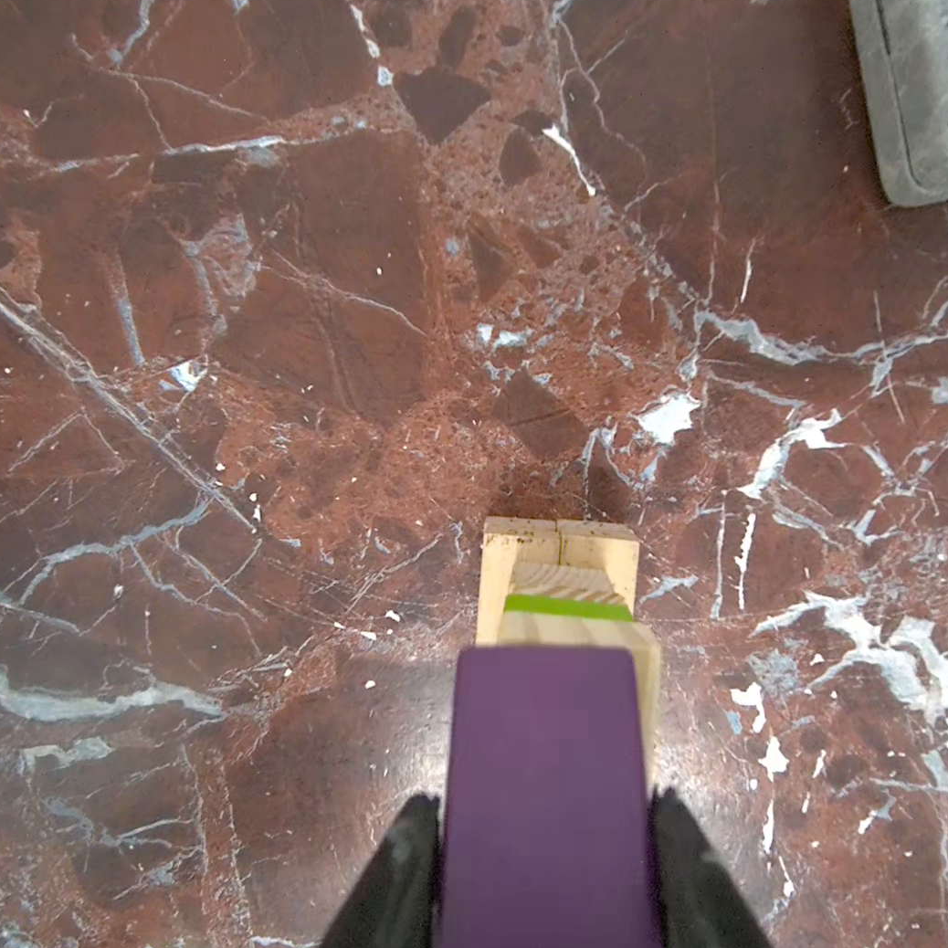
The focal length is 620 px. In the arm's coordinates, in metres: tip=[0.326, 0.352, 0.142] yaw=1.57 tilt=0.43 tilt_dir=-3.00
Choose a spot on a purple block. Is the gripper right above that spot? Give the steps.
Purple block: at (550, 866)
Where the gripper would land: (528, 825)
Offset right in the picture ~ 0.004 m
Offset up in the picture ~ 0.002 m
Picture right, in the arm's axes = (cos(yaw), sin(yaw)) = (cos(1.57), sin(1.57)) = (0.001, 1.000)
Picture up, in the arm's axes = (-sin(yaw), cos(yaw)) = (-1.000, 0.001)
Move = offset right * picture right + offset up * picture up = 0.004 * (0.001, 1.000) + 0.002 * (-1.000, 0.001) = (-0.002, 0.004) m
New position = tip + move = (0.326, 0.352) + (-0.002, 0.004) = (0.324, 0.356) m
Distance to move = sqrt((-0.002)**2 + 0.004**2) = 0.004 m
Lined up (within 0.02 m)? 0.004 < 0.02, so yes
